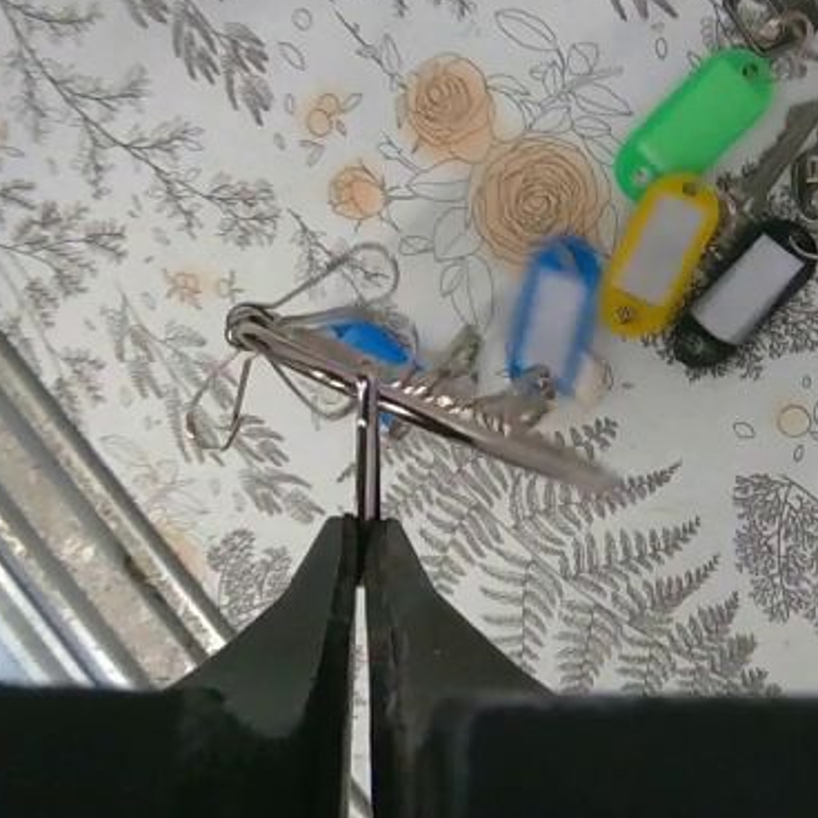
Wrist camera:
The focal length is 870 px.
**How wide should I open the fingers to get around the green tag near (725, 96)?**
22 mm.

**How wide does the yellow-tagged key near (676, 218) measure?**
22 mm.

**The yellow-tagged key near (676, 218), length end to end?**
49 mm.

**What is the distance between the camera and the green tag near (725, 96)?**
239 mm.

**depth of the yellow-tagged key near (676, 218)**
243 mm.

